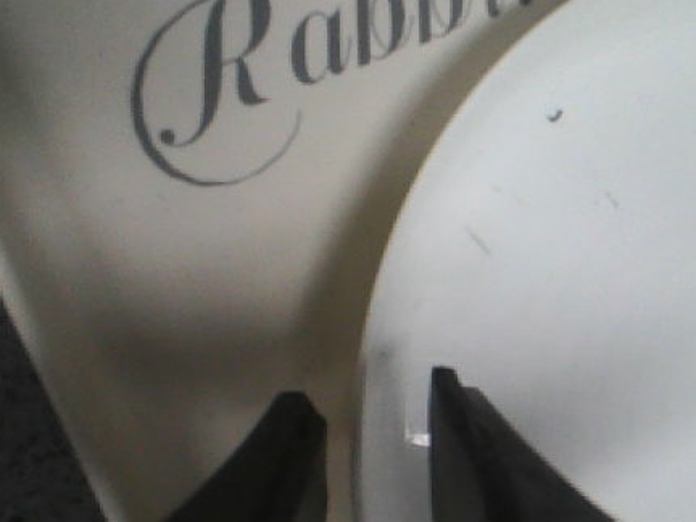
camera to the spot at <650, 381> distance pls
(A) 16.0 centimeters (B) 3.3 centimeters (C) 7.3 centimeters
A
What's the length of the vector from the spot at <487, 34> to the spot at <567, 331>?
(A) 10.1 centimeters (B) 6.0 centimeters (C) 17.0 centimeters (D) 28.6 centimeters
B
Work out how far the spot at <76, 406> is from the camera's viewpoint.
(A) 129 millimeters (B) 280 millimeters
A
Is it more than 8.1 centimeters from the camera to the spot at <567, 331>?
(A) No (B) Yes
B
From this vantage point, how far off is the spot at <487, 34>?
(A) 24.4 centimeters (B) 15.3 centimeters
B
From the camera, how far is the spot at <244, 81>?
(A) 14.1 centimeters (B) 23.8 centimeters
A
